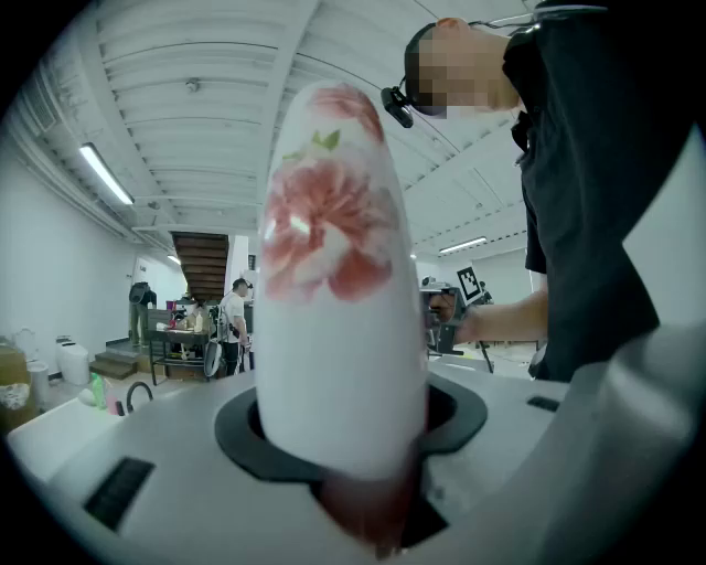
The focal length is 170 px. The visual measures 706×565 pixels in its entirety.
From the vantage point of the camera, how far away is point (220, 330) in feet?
5.362

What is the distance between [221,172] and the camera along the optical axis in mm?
1568

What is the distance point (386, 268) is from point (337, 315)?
0.028 metres

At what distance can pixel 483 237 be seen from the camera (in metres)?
2.943

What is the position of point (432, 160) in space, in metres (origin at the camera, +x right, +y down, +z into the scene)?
(0.957, -1.433, 1.595)

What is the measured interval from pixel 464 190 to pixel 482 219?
4.100ft

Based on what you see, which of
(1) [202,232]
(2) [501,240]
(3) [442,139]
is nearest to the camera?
(3) [442,139]

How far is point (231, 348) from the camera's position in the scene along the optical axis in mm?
1699

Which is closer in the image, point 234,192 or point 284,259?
point 284,259

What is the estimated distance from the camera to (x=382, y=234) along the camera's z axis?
0.227ft

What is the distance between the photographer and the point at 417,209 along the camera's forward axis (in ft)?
8.696

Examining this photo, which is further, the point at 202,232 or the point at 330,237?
the point at 202,232

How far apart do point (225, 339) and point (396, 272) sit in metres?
2.360

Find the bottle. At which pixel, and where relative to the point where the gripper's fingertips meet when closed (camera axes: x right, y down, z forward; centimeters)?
(338,286), offset (-1.4, -5.2, -4.4)

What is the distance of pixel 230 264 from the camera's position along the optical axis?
2.744 metres

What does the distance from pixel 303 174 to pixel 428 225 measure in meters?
3.761

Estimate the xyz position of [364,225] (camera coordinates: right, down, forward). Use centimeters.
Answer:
(0.5, -2.4, 6.8)

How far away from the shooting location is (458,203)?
2402 millimetres
